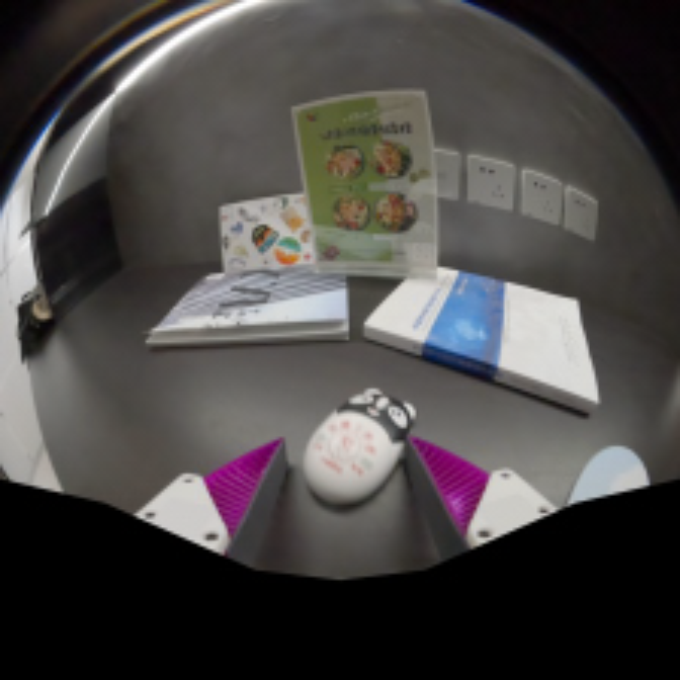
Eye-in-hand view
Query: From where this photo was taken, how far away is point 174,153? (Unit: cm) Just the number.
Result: 45.0
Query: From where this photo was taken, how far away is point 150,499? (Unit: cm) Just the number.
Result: 14.7
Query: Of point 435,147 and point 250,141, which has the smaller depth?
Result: point 435,147
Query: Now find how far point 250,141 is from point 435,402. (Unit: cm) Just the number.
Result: 57.3
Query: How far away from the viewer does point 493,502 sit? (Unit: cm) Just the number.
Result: 7.2
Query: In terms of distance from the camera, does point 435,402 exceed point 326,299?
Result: No
